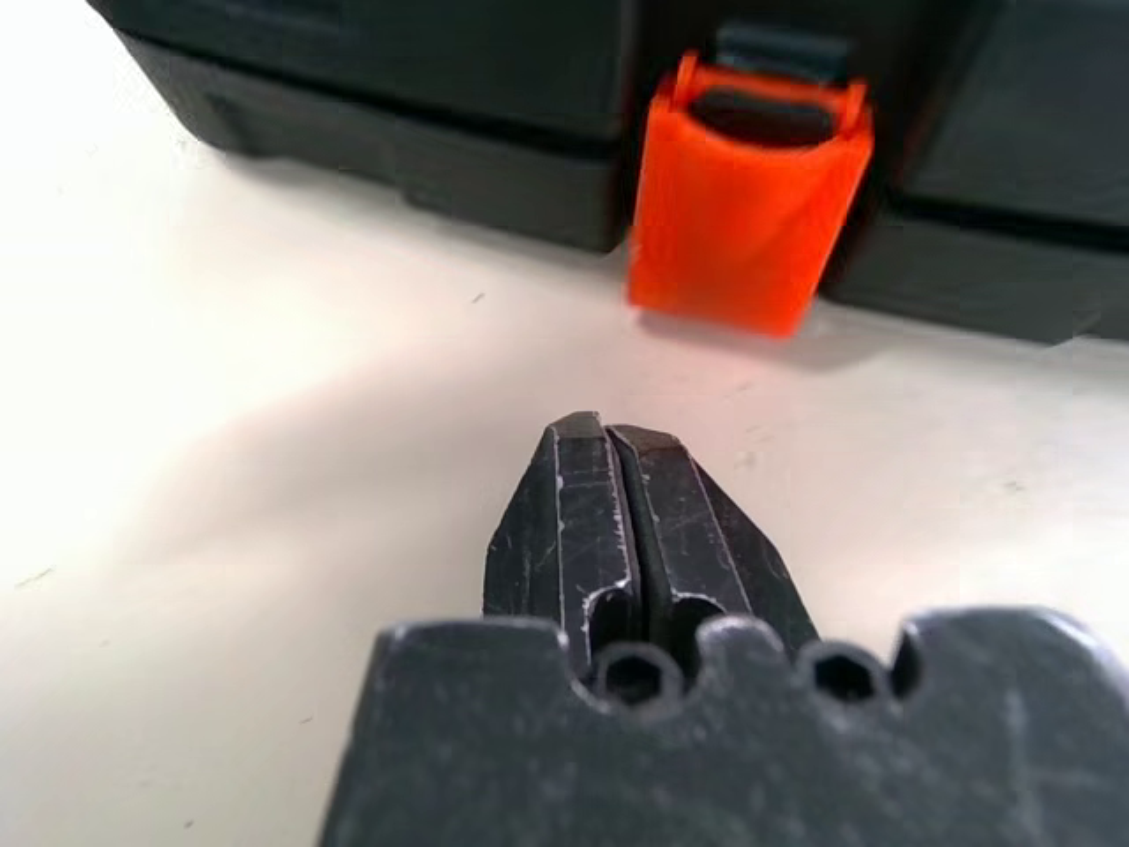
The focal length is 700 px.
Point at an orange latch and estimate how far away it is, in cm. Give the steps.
Location: (750, 202)
Edges: (727, 324), (769, 77)
Size in the image = √((769 - 727)² + (324 - 77)²) = 251 px
Real size ≈ 3.4 cm
Depth = focal length × real size / size in the image = 700 × 3.4 / 251 = 9.5 cm
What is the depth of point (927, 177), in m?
0.086
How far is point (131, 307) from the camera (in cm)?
12.6
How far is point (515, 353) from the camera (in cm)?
11.8
